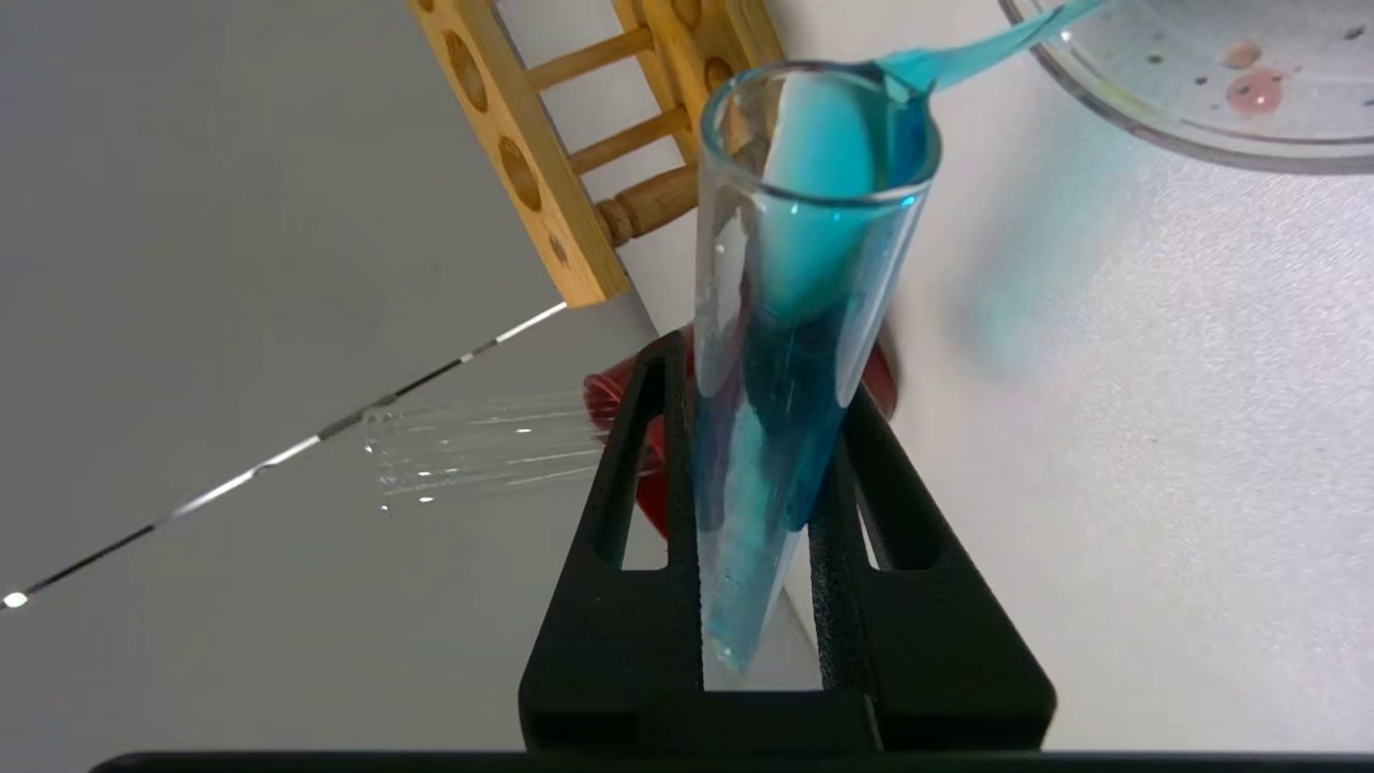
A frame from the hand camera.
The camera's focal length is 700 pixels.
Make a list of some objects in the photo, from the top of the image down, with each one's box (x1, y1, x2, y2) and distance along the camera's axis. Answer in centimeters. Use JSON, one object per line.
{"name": "wooden test tube rack", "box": [410, 0, 783, 307], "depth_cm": 22.5}
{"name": "clear round dish", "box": [1036, 0, 1374, 174], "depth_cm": 9.5}

